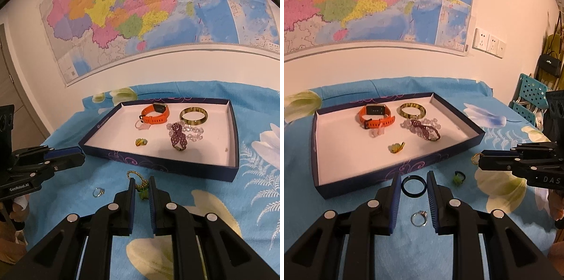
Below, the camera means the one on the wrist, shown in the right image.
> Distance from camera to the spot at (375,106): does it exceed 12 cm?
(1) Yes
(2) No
1
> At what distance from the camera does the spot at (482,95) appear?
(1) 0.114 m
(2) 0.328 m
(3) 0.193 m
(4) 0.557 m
4
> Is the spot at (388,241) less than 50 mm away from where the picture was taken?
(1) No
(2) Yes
1
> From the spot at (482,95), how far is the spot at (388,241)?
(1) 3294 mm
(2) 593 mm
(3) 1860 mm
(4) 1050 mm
2
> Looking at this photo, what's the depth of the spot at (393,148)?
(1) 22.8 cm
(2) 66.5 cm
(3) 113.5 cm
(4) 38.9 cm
1
